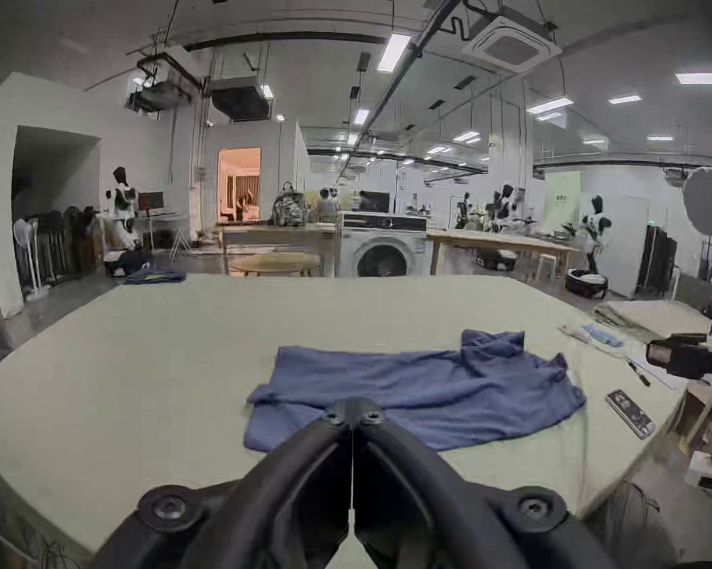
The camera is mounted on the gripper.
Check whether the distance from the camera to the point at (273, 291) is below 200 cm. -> Yes
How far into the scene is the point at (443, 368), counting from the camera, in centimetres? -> About 53.6 cm from the camera.
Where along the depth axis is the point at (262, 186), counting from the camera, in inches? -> That's 235.0 in.
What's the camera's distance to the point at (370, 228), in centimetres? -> Looks like 168.8 cm.
